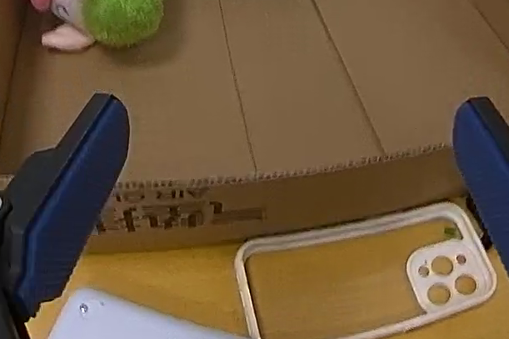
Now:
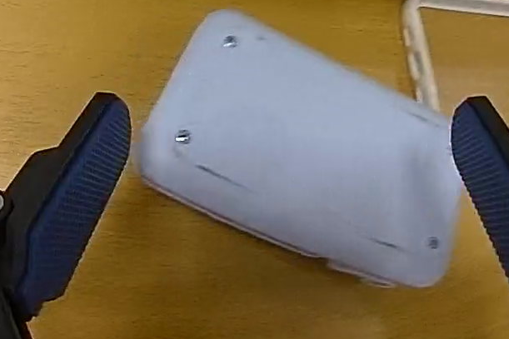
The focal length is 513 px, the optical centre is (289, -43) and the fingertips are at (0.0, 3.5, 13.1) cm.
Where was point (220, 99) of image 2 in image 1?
out of view
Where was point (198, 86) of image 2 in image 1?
out of view
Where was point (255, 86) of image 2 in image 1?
[104, 337]
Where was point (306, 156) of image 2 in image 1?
out of view
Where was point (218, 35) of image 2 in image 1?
[77, 306]
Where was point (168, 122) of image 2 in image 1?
out of view
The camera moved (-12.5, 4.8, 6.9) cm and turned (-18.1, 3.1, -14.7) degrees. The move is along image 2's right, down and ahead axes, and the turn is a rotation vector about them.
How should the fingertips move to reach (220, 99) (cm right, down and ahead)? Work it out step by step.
Match in image 1: out of view, so can't triangulate
Depth by eye ≈ 14.3 cm
Right of the camera ≈ -2.0 cm
Down from the camera ≈ 4.1 cm
Offset = (right, down, depth) - fingertips = (-2.0, 4.1, 14.3) - (0.0, 3.5, 13.1) = (-2.0, 0.6, 1.2) cm
Between the fingers? maybe
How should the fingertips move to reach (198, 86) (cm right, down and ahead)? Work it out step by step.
Match in image 1: out of view, so can't triangulate
Depth by eye ≈ 14.4 cm
Right of the camera = (x - centre x) * depth / focal length = (198 - 289) * 14.4 / 513 = -2.6 cm
Down from the camera = (y - centre y) * depth / focal length = (86 - (-43)) * 14.4 / 513 = 3.6 cm
Offset = (right, down, depth) - fingertips = (-2.6, 3.6, 14.4) - (0.0, 3.5, 13.1) = (-2.6, 0.1, 1.3) cm
Between the fingers? maybe
